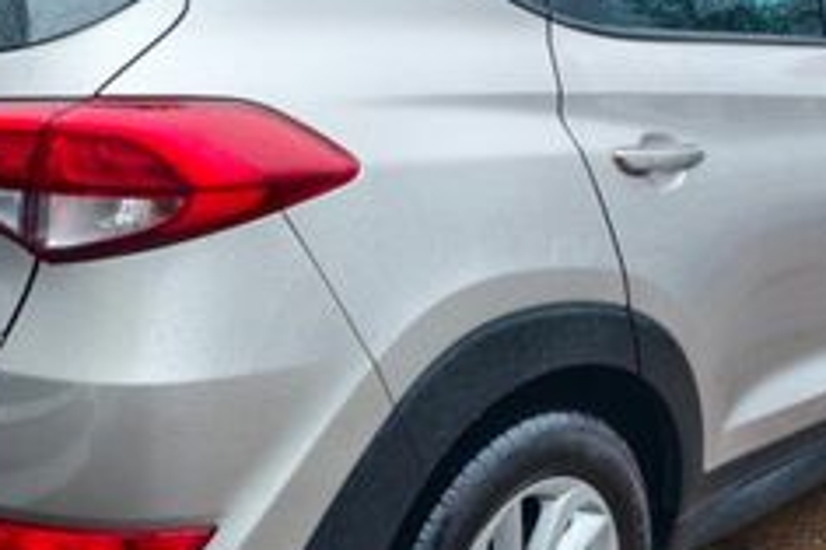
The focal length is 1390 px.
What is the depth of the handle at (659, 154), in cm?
205.6
